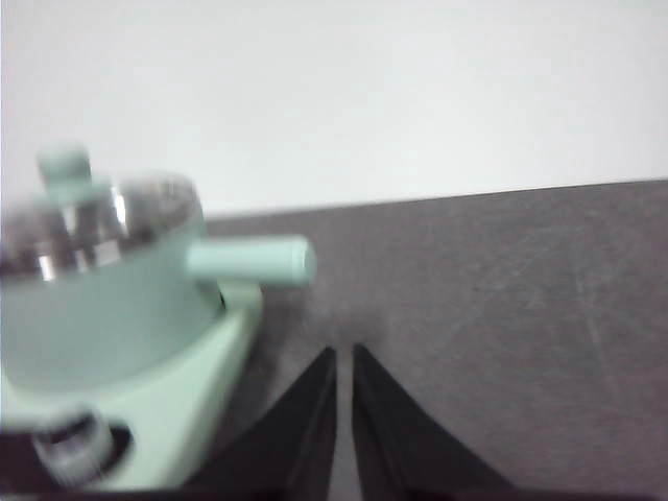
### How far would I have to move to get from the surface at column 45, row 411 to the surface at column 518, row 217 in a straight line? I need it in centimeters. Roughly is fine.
55 centimeters

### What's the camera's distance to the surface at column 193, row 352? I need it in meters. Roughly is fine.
0.32 meters

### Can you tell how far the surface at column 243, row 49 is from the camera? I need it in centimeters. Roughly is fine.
68 centimeters

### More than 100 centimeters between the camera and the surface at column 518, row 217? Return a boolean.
false

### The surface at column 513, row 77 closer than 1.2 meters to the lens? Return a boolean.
true

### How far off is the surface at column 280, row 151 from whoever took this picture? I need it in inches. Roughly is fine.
29 inches

